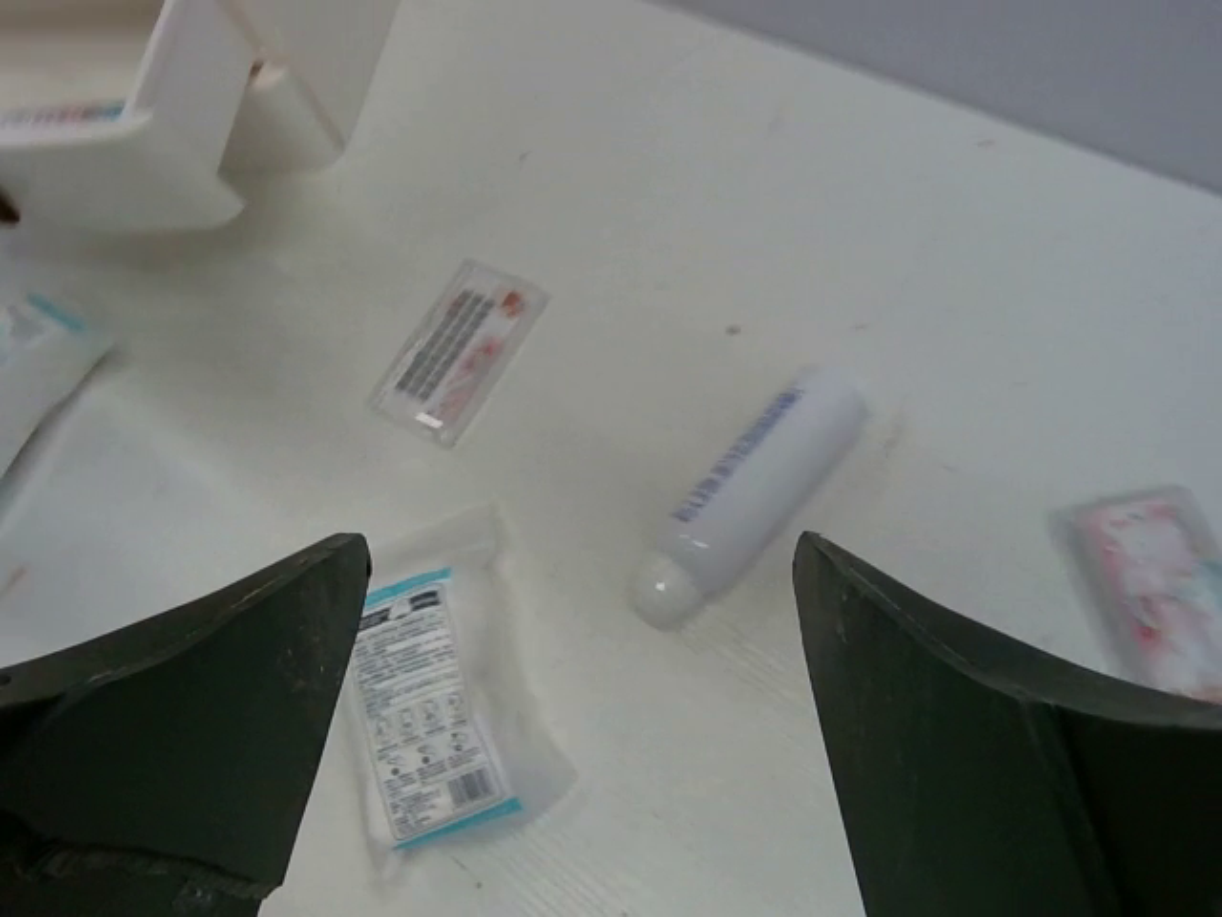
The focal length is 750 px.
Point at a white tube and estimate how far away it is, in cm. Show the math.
Position in the image: (755, 493)
Edge pixels: (643, 618), (851, 379)
Span in pixels = sqrt((851 - 643)^2 + (618 - 379)^2) = 317 px
True span: about 17.3 cm
Depth = focal length * true span / span in pixels = 750 * 17.3 / 317 = 40.9 cm
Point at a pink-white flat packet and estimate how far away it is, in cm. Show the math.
Position in the image: (461, 348)
Edge pixels: (409, 428), (507, 273)
Span in pixels = sqrt((507 - 409)^2 + (428 - 273)^2) = 183 px
True span: about 12.5 cm
Depth = focal length * true span / span in pixels = 750 * 12.5 / 183 = 51.2 cm
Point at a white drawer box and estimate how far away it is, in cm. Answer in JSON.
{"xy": [212, 98], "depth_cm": 44.4}
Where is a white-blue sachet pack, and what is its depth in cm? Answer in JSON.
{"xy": [430, 709], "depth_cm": 35.8}
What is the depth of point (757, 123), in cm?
52.2
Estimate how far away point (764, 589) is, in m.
0.40
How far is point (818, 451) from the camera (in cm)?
40.2
